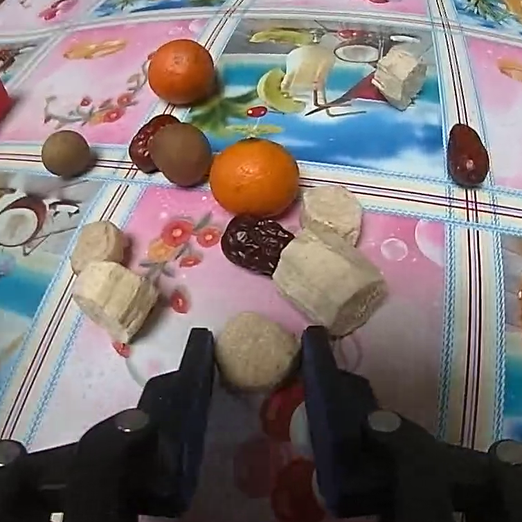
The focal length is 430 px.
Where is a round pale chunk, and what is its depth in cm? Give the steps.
Position in the image: (257, 351)
Edge pixels: (218, 331), (288, 376)
Apparent size = √((288 - 218)² + (376 - 331)²) = 83 px
True size ≈ 2.3 cm
Distance = focal length · true size / apparent size = 430 · 2.3 / 83 = 11.9 cm
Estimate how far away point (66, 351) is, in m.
0.138
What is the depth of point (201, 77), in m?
0.197
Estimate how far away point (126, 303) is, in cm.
12.5
